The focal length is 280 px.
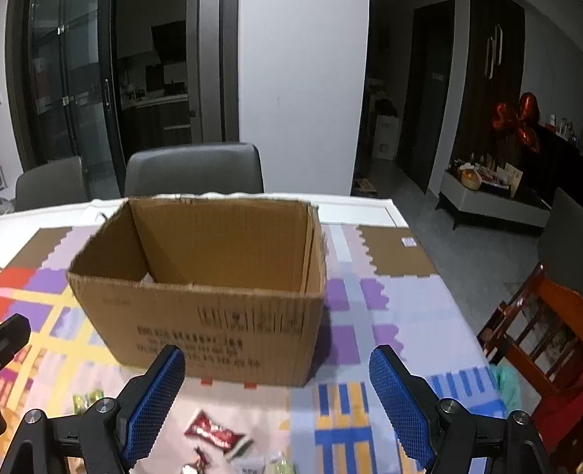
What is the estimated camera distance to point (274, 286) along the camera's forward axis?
38.1 centimetres

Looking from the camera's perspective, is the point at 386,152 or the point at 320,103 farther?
the point at 386,152

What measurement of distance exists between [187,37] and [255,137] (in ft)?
2.488

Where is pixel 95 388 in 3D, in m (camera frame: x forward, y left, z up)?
(0.242, 0.238, -0.177)

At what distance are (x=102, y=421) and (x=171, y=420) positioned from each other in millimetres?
239

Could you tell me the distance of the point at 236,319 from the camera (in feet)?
0.674

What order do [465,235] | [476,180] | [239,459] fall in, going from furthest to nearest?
[465,235]
[476,180]
[239,459]

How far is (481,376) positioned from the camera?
28.0 cm

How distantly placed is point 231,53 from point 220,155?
0.780 m

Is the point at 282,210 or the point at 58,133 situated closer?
the point at 282,210

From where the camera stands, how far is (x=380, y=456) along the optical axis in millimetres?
210

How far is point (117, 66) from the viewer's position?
3.839 feet

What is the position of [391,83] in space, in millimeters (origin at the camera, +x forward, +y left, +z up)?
(3164, -1331, 2071)

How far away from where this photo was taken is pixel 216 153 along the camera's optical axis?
0.684 metres

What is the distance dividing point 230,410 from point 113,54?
1.751 metres

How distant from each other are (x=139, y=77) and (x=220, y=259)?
3.934 metres

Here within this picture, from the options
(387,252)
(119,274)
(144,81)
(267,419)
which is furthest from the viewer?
(144,81)

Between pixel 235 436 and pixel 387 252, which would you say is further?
pixel 387 252

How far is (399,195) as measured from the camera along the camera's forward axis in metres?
2.562

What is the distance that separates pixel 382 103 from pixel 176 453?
3856 millimetres

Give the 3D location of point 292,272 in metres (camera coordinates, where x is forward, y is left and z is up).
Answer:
(0.365, -0.001, -0.046)

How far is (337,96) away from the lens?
123.2 centimetres

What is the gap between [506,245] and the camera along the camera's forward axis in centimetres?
201.3
